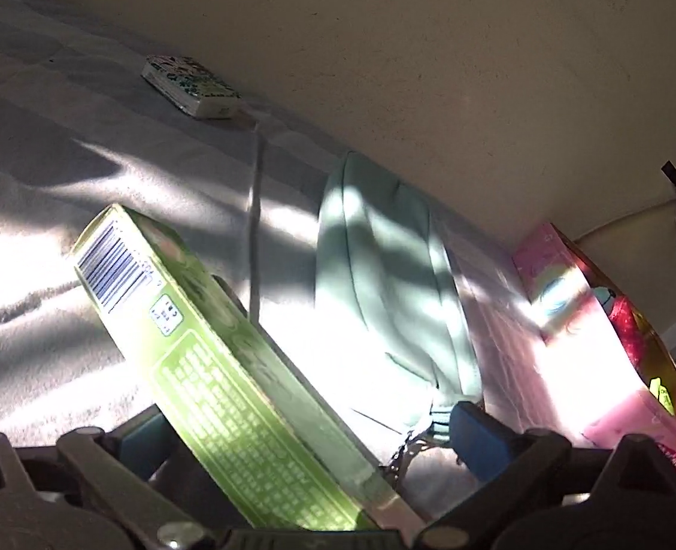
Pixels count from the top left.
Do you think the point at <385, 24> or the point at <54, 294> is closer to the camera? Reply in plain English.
The nearer to the camera, of the point at <385, 24> and the point at <54, 294>, is the point at <54, 294>.

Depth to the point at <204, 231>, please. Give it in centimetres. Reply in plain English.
Seen from the camera, the point at <204, 231> lies at a depth of 22.9 centimeters.

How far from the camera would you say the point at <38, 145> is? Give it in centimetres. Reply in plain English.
The camera sees the point at <38, 145> at a depth of 19.6 centimeters.

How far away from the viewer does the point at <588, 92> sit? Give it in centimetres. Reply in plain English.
Measured from the camera, the point at <588, 92> is 42.2 centimeters away.

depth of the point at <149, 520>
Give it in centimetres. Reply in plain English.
The image puts the point at <149, 520> at a depth of 6.0 centimeters.

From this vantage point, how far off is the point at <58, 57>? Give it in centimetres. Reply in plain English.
The camera depth at the point at <58, 57> is 26.9 centimeters.

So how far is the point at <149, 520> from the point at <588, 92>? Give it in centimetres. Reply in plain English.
Taking depth into account, the point at <149, 520> and the point at <588, 92> are 54.6 centimeters apart.

